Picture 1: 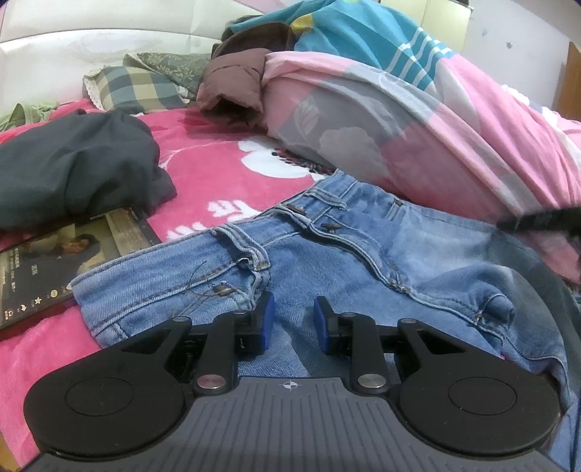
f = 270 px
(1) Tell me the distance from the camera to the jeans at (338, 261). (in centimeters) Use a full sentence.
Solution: In this image, the depth of the jeans at (338, 261) is roughly 19.7cm.
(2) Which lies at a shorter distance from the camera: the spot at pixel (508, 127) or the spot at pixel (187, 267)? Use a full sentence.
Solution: The nearer to the camera, of the spot at pixel (508, 127) and the spot at pixel (187, 267), is the spot at pixel (187, 267).
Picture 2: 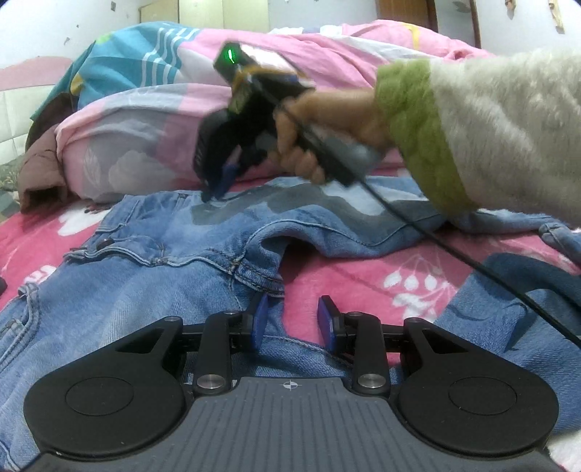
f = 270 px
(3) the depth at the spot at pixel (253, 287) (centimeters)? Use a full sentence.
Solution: The spot at pixel (253, 287) has a depth from the camera of 15.7cm.
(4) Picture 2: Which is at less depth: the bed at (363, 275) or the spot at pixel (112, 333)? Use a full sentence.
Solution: Of the bed at (363, 275) and the spot at pixel (112, 333), nearest the camera position is the spot at pixel (112, 333).
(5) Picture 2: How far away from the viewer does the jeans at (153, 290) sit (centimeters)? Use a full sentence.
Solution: From the look of it, the jeans at (153, 290) are 15.0cm from the camera.
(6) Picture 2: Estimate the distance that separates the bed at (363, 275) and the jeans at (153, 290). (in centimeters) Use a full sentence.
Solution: Measured point to point, the bed at (363, 275) and the jeans at (153, 290) are 13.8cm apart.
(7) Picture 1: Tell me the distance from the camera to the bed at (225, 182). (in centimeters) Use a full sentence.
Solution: The bed at (225, 182) sits 30.3cm from the camera.
